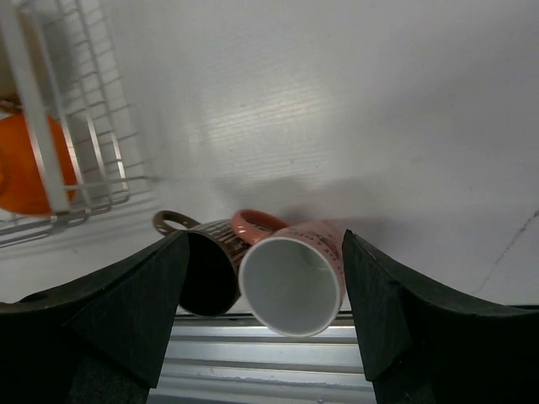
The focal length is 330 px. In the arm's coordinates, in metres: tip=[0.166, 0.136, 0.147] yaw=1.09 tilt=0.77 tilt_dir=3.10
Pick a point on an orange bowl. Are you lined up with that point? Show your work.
Orange bowl: pixel (23, 195)
Going straight down, the gripper lands at: (337, 192)
Error right in the picture ~ -0.293 m
Error up in the picture ~ -0.009 m
Picture right, in the arm's axes = (cos(yaw), sin(yaw)) = (cos(1.09), sin(1.09)) = (0.462, 0.887)
Picture up, in the arm's axes = (-sin(yaw), cos(yaw)) = (-0.887, 0.462)
Move = error right * picture right + error up * picture up = -0.293 * (0.462, 0.887) + (-0.009) * (-0.887, 0.462) = (-0.127, -0.264) m
Goal = tip + move = (0.166, 0.136) + (-0.127, -0.264) = (0.039, -0.128) m
Distance to move = sqrt((-0.127)**2 + (-0.264)**2) = 0.293 m
Lined up (within 0.02 m)? 0.293 >= 0.02, so no
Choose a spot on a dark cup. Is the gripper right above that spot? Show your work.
Dark cup: pixel (210, 290)
Going straight down, the gripper lands at: (337, 192)
Error right in the picture ~ -0.081 m
Error up in the picture ~ -0.072 m
Picture right, in the arm's axes = (cos(yaw), sin(yaw)) = (cos(1.09), sin(1.09)) = (0.462, 0.887)
Picture up, in the arm's axes = (-sin(yaw), cos(yaw)) = (-0.887, 0.462)
Move = error right * picture right + error up * picture up = -0.081 * (0.462, 0.887) + (-0.072) * (-0.887, 0.462) = (0.026, -0.105) m
Goal = tip + move = (0.166, 0.136) + (0.026, -0.105) = (0.192, 0.031) m
Distance to move = sqrt(0.026**2 + (-0.105)**2) = 0.108 m
Lined up (within 0.02 m)? 0.108 >= 0.02, so no
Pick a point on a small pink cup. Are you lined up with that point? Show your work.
Small pink cup: pixel (292, 285)
Going straight down, the gripper lands at: (337, 192)
Error right in the picture ~ -0.018 m
Error up in the picture ~ -0.061 m
Picture right, in the arm's axes = (cos(yaw), sin(yaw)) = (cos(1.09), sin(1.09)) = (0.462, 0.887)
Picture up, in the arm's axes = (-sin(yaw), cos(yaw)) = (-0.887, 0.462)
Move = error right * picture right + error up * picture up = -0.018 * (0.462, 0.887) + (-0.061) * (-0.887, 0.462) = (0.046, -0.044) m
Goal = tip + move = (0.166, 0.136) + (0.046, -0.044) = (0.212, 0.092) m
Distance to move = sqrt(0.046**2 + (-0.044)**2) = 0.064 m
Lined up (within 0.02 m)? 0.064 >= 0.02, so no
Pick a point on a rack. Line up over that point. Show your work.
Rack: pixel (81, 94)
Going straight down, the gripper lands at: (337, 192)
Error right in the picture ~ -0.286 m
Error up in the picture ~ 0.094 m
Picture right, in the arm's axes = (cos(yaw), sin(yaw)) = (cos(1.09), sin(1.09)) = (0.462, 0.887)
Picture up, in the arm's axes = (-sin(yaw), cos(yaw)) = (-0.887, 0.462)
Move = error right * picture right + error up * picture up = -0.286 * (0.462, 0.887) + 0.094 * (-0.887, 0.462) = (-0.216, -0.210) m
Goal = tip + move = (0.166, 0.136) + (-0.216, -0.210) = (-0.050, -0.074) m
Distance to move = sqrt((-0.216)**2 + (-0.210)**2) = 0.301 m
Lined up to begin with (within 0.02 m)? 0.301 >= 0.02, so no
